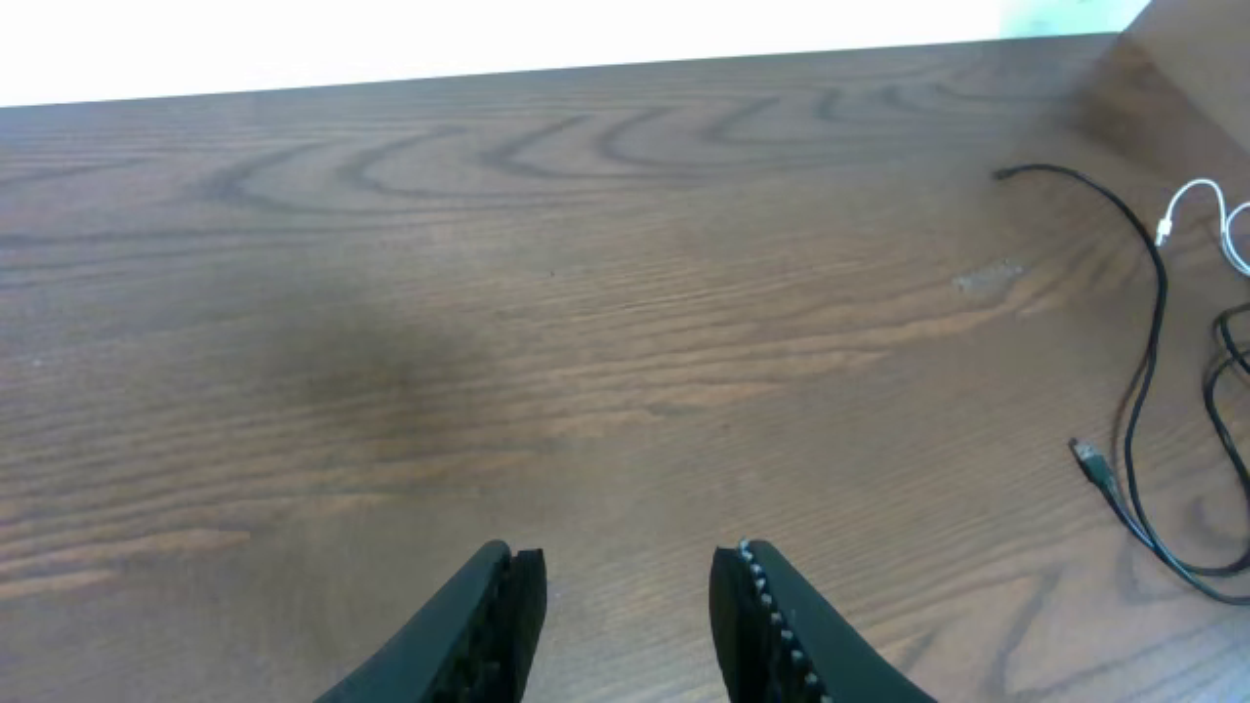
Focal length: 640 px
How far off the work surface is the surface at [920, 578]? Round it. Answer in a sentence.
Relative to the work surface, the height of the surface at [920, 578] is 0.00 metres.

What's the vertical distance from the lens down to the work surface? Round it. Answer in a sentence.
The lens's height over the work surface is 0.38 metres.

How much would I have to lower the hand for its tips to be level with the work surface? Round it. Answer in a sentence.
The tool tip's height over the work surface is 0.28 metres.

